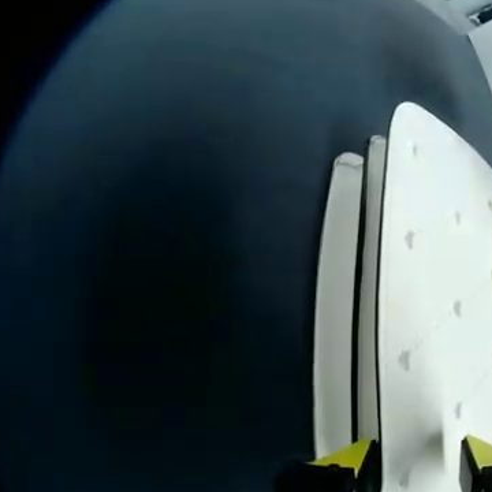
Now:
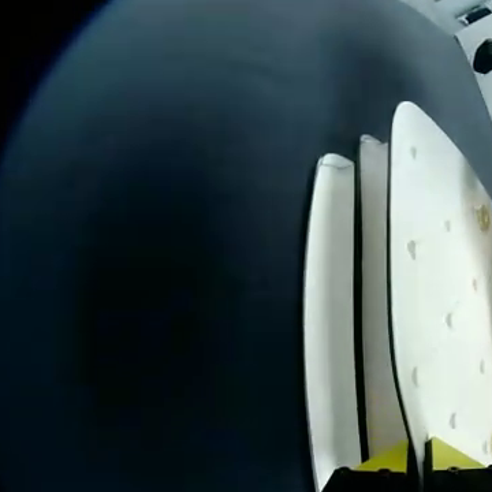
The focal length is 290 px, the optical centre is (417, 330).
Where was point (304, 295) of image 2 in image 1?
[317, 290]
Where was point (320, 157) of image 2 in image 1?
[337, 156]
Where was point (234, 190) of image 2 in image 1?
[251, 186]
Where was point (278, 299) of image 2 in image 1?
[292, 294]
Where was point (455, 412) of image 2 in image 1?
[461, 401]
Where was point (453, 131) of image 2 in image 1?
[463, 132]
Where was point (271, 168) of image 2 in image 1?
[287, 165]
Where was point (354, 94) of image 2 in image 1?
[368, 93]
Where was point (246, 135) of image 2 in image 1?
[263, 132]
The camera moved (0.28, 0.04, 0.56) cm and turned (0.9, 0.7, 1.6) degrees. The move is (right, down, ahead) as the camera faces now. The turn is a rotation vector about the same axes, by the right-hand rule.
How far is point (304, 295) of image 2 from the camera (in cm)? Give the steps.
In image 1: (317, 290)
Lens distortion: too large to triangulate
Depth by eye ≈ 13.0 cm
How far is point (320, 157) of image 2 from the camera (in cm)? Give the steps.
In image 1: (337, 156)
Lens distortion: too large to triangulate
Depth by eye ≈ 13.9 cm
